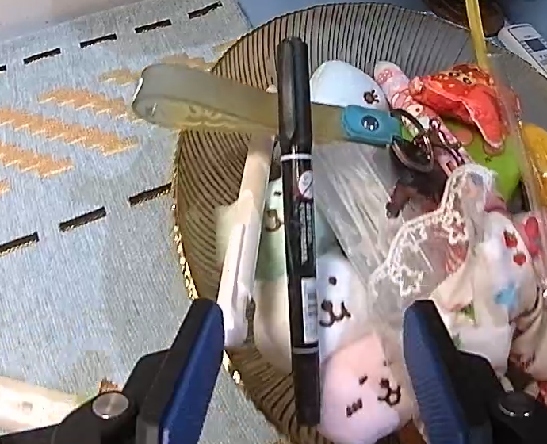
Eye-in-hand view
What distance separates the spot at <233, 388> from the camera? about 21.9 cm
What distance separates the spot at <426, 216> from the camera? about 16.8 cm
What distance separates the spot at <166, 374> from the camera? about 9.0 cm
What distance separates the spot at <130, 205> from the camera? about 25.1 cm
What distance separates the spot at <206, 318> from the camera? about 10.9 cm
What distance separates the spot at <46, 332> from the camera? about 21.2 cm
